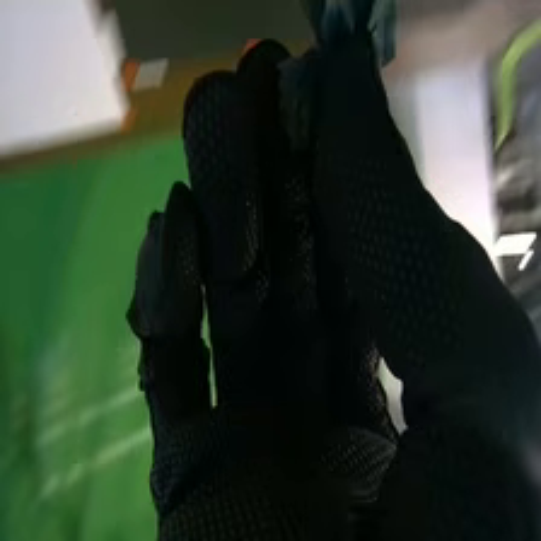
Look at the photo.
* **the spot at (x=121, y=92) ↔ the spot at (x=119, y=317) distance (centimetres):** 22.0
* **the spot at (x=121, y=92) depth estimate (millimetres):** 278
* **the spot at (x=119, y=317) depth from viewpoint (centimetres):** 42.1
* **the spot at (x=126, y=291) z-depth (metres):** 0.422
